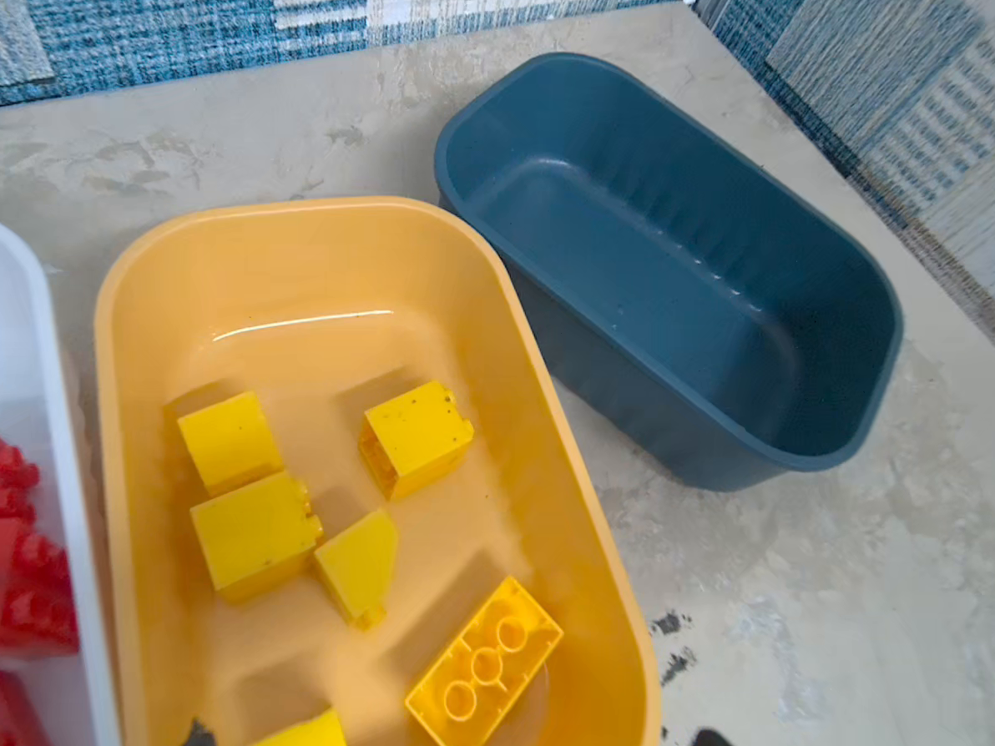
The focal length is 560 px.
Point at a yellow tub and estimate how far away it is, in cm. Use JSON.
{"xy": [320, 303], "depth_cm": 28.3}
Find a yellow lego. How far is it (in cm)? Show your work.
Location: (464, 696)
Edges: (432, 737), (537, 605)
Apparent size = sqrt((537 - 432)^2 + (737 - 605)^2) = 169 px
True size: about 6.3 cm
Distance = focal length * true size / apparent size = 560 * 6.3 / 169 = 20.9 cm
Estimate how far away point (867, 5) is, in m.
0.46
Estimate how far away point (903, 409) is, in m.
0.36
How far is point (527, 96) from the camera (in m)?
0.33
